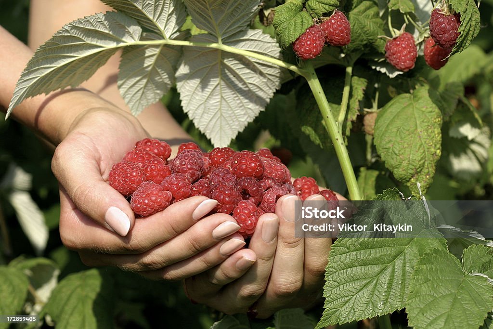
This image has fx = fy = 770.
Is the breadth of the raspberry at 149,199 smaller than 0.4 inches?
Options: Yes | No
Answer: No
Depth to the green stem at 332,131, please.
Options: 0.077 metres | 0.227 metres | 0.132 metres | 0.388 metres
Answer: 0.388 metres
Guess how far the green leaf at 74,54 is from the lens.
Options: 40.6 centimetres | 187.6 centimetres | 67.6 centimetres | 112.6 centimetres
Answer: 40.6 centimetres
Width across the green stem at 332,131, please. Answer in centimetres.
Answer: 0.5 centimetres
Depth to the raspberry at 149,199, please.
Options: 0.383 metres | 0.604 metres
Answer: 0.383 metres
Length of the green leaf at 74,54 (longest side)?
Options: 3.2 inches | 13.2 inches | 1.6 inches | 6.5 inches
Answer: 3.2 inches
